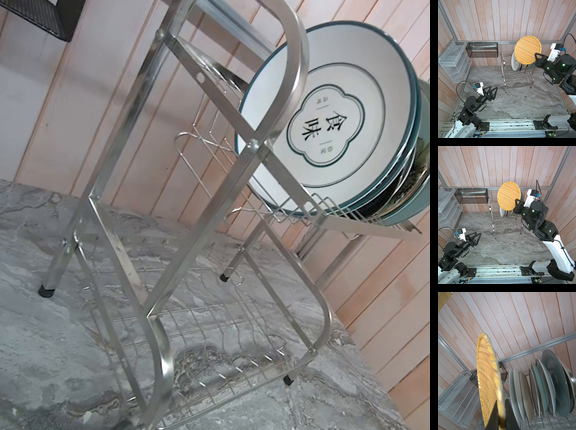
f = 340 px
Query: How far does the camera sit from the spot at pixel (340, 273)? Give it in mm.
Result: Roughly 939 millimetres.
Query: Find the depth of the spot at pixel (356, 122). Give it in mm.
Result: Depth: 337 millimetres.
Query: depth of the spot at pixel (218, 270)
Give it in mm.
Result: Depth: 726 millimetres.
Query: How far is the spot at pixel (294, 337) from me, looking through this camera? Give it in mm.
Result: I'd estimate 678 millimetres.
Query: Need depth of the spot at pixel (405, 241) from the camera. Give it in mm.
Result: 802 millimetres.
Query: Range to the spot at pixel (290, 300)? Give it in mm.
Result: It's about 775 millimetres away.
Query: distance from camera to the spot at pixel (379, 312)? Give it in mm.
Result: Roughly 817 millimetres from the viewpoint.
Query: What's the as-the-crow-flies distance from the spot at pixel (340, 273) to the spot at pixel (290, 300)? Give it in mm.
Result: roughly 251 millimetres
